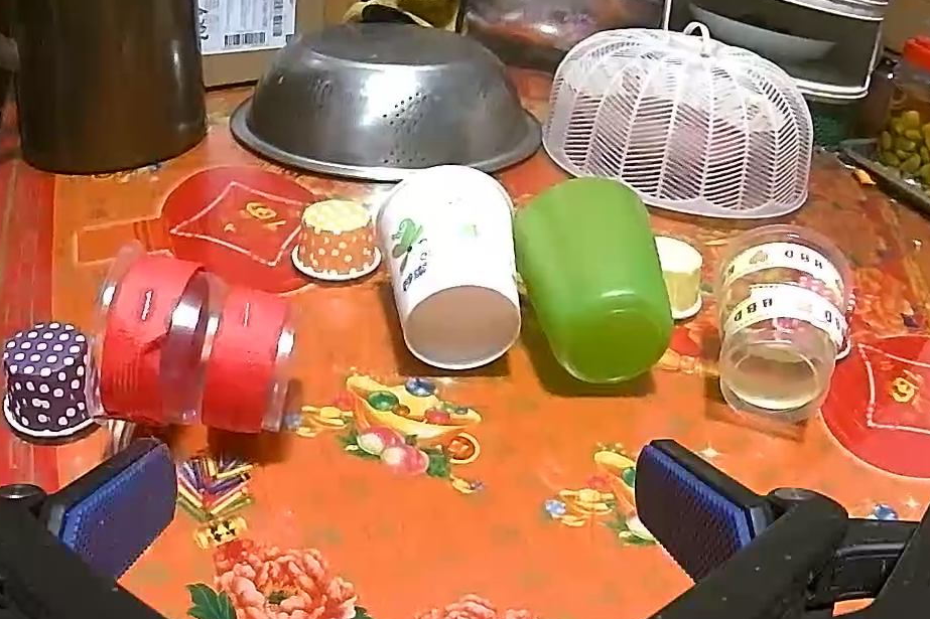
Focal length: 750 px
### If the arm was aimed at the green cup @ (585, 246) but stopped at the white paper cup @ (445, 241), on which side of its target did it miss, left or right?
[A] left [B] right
A

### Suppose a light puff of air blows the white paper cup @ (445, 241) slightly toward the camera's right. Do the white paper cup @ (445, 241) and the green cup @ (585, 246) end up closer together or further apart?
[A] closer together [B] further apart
A

